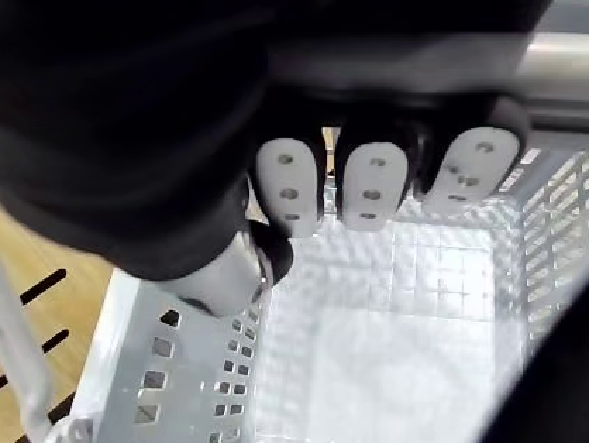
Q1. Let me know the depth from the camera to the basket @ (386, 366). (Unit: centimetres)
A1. 32.8 centimetres

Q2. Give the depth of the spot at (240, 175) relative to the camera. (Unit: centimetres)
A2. 7.6 centimetres

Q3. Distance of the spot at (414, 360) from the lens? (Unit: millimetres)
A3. 327 millimetres

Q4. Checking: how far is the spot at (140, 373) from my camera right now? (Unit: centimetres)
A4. 17.0 centimetres

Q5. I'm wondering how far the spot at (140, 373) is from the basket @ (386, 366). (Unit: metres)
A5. 0.214 metres

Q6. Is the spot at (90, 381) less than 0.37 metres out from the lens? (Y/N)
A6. Y

